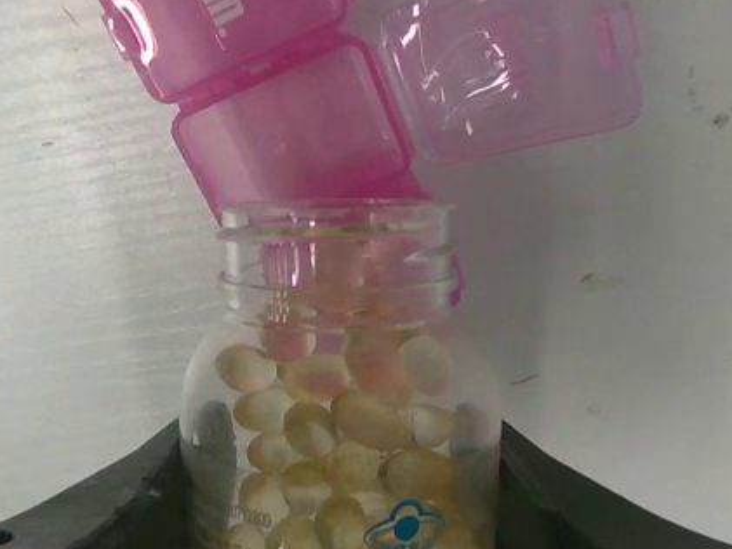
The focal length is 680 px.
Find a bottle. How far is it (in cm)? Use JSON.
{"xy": [341, 423], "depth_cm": 8.9}
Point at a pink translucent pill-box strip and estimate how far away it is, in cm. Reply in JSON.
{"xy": [226, 4], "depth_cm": 11.0}
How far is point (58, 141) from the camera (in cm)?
14.2
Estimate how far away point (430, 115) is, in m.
0.118
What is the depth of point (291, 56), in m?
0.115
